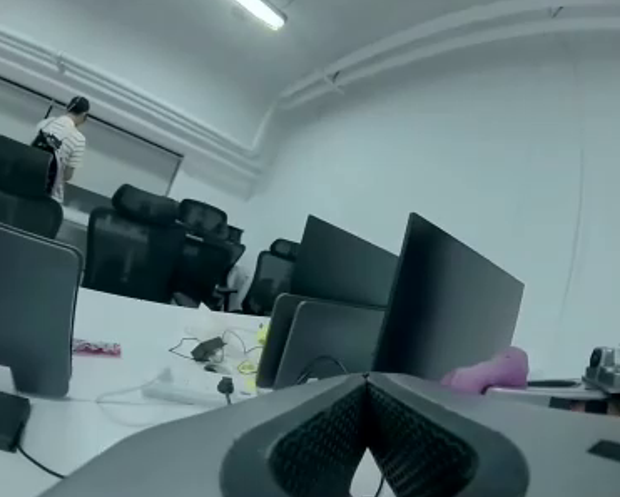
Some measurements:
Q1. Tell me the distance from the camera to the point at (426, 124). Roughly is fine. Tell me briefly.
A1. Looks like 170 cm.

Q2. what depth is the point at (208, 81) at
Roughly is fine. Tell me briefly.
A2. That's 285 cm.

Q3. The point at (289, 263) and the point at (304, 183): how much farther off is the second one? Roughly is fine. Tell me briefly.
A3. 53 cm behind.

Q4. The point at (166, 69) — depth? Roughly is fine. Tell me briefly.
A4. 254 cm, roughly.

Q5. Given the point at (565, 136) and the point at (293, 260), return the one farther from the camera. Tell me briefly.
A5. The point at (293, 260) sits farther back.

